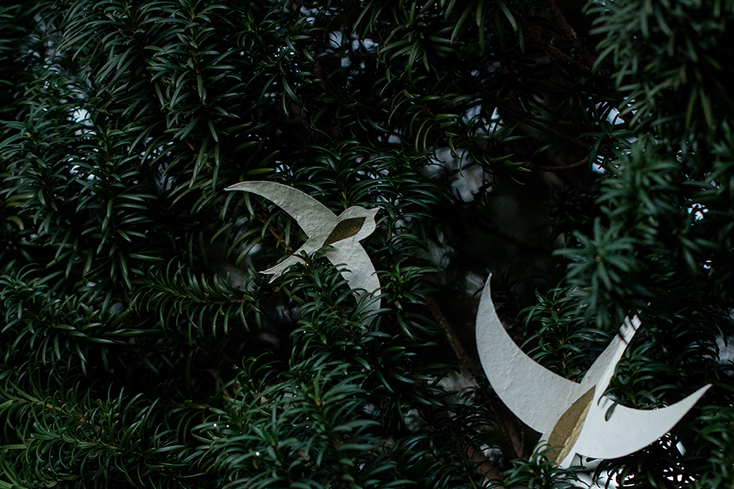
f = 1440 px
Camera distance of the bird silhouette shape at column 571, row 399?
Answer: 780 mm
